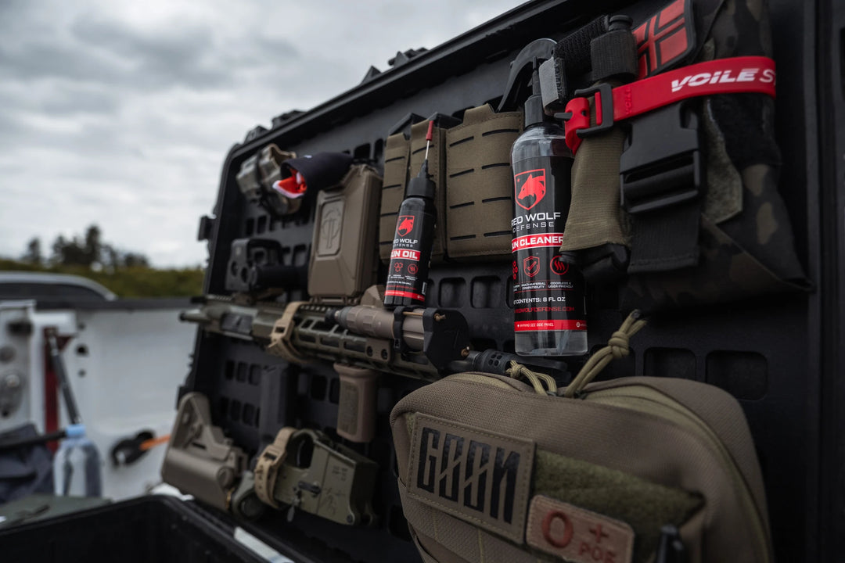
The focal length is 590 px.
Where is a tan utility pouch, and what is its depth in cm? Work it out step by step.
Position in the image: (456, 183)
Edge pixels: (433, 259), (488, 105)
Size in pixels = √((488 − 433)² + (259 − 105)²) = 164 px
True size ≈ 13.6 cm
Depth = focal length × true size ÷ size in pixels = 590 × 13.6 ÷ 164 = 48.9 cm
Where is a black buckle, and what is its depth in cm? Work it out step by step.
Position in the image: (661, 160)
Edge pixels: (643, 212), (681, 102)
Size in pixels = √((681 − 643)² + (212 − 102)²) = 116 px
True size ≈ 6.9 cm
Depth = focal length × true size ÷ size in pixels = 590 × 6.9 ÷ 116 = 35.1 cm
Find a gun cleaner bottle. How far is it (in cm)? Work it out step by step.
Position in the image: (543, 241)
Edge pixels: (536, 61), (551, 354)
Size in pixels = √((551 − 536)² + (354 − 61)²) = 293 px
True size ≈ 20.2 cm
Depth = focal length × true size ÷ size in pixels = 590 × 20.2 ÷ 293 = 40.7 cm
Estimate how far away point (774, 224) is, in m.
0.319
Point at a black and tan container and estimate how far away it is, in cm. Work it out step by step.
Position in the image: (346, 239)
Edge pixels: (332, 303), (359, 165)
Size in pixels = √((359 − 332)² + (303 − 165)²) = 141 px
True size ≈ 14.2 cm
Depth = focal length × true size ÷ size in pixels = 590 × 14.2 ÷ 141 = 59.4 cm
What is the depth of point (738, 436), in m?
0.294
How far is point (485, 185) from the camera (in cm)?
47.3
